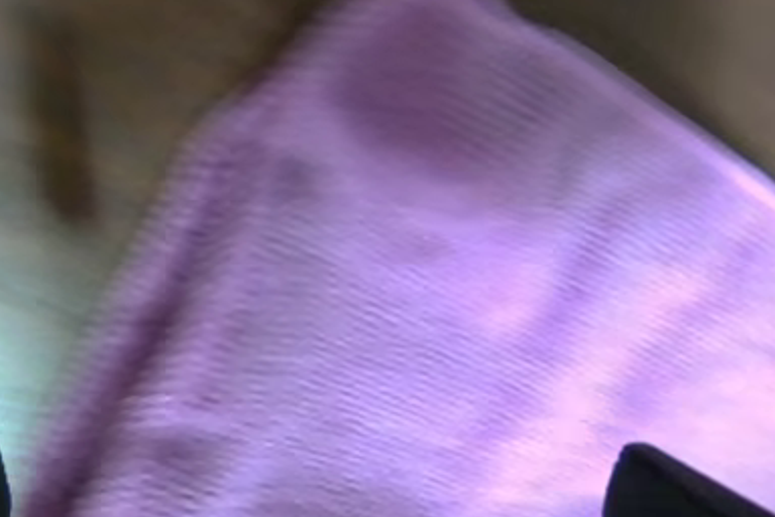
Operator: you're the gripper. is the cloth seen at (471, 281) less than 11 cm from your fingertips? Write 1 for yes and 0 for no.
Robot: 1
